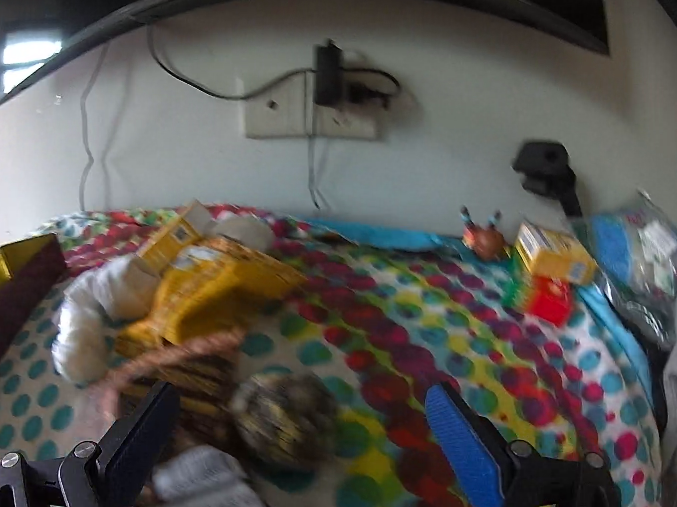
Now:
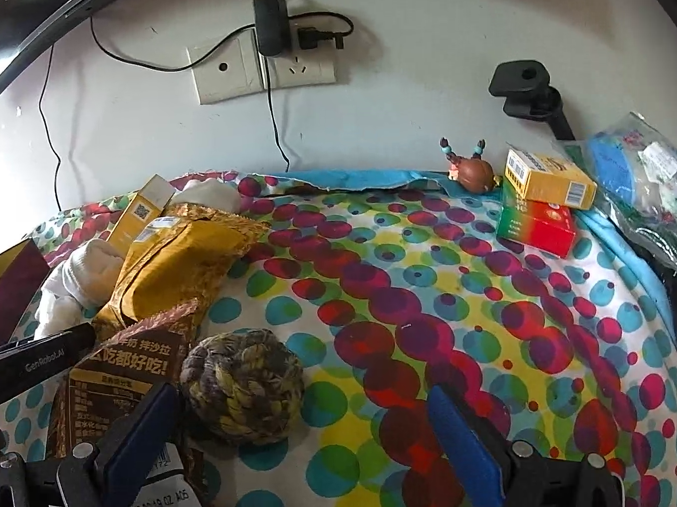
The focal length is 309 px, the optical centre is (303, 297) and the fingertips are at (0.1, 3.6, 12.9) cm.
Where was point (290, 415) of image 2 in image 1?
[325, 447]
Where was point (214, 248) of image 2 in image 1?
[256, 288]
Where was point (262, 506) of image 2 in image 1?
out of view
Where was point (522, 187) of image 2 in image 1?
[530, 262]
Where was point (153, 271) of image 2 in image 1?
[199, 302]
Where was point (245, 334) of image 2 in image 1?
[299, 378]
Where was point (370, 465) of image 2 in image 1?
[389, 493]
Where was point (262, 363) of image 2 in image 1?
[314, 404]
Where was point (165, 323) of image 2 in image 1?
[213, 351]
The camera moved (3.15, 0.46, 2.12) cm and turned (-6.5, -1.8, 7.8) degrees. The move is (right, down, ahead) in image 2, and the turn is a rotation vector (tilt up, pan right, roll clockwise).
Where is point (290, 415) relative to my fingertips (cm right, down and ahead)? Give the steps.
Match in image 1: (325, 447)
Lens distortion: too large to triangulate
Depth: about 12.1 cm
Right of the camera: about -0.5 cm
Down from the camera: about 4.9 cm
From the fingertips = (right, down, depth) - fingertips = (-0.5, 4.9, 12.1) - (0.1, 3.6, 12.9) = (-0.6, 1.3, -0.8) cm
Would closing now pinch that exact spot? yes
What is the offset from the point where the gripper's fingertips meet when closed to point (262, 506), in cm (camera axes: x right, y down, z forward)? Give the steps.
Match in image 1: out of view, so can't triangulate
Depth: about 11.2 cm
Right of the camera: about -1.8 cm
Down from the camera: about 9.1 cm
From the fingertips = (right, down, depth) - fingertips = (-1.8, 9.1, 11.2) - (0.1, 3.6, 12.9) = (-1.9, 5.5, -1.7) cm
Would closing now pinch that exact spot? no
